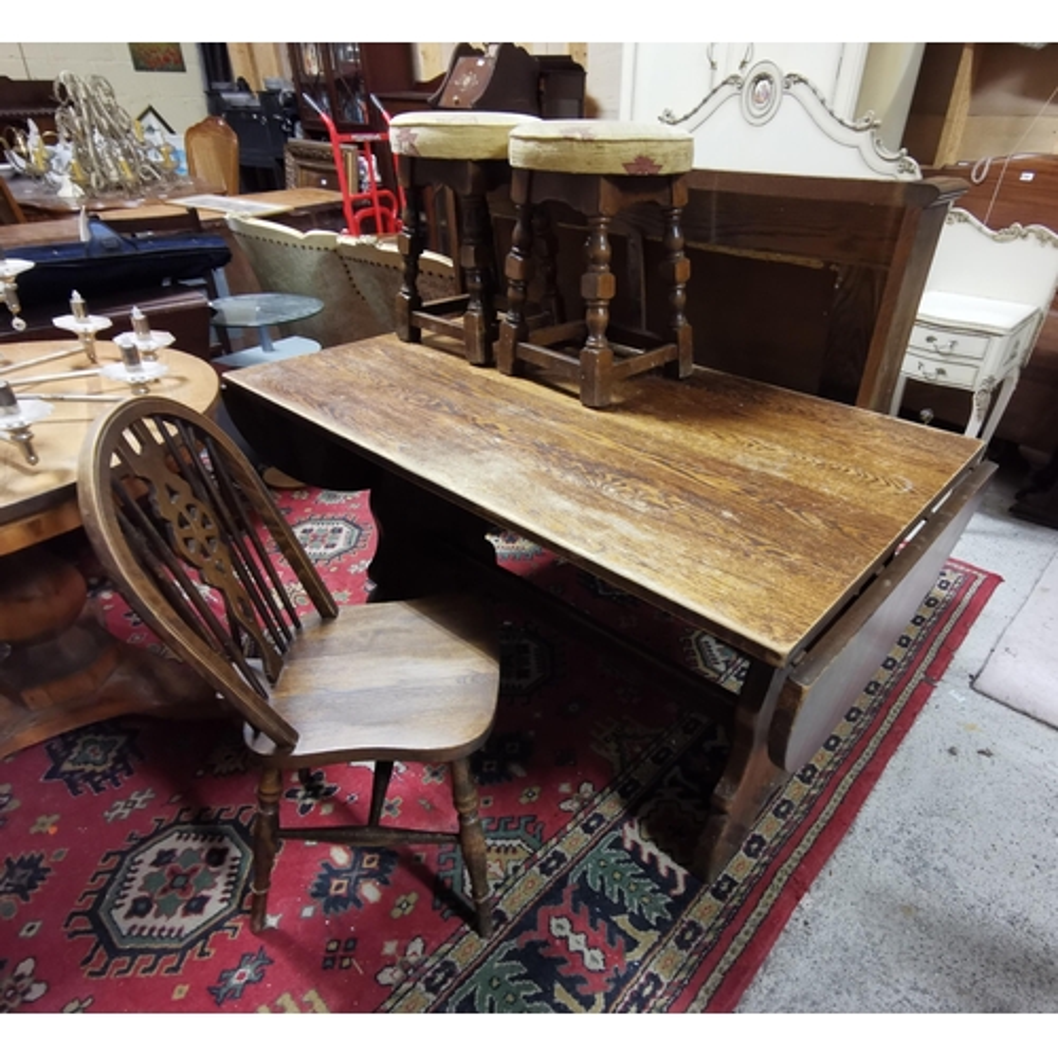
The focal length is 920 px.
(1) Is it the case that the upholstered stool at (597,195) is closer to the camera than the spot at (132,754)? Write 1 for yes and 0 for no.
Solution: 1
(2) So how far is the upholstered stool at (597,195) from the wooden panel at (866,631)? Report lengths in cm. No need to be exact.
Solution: 73
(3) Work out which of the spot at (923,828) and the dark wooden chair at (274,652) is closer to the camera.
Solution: dark wooden chair at (274,652)
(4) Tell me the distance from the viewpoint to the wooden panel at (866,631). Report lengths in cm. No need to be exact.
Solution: 126
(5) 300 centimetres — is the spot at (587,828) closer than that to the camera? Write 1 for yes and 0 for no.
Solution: 1
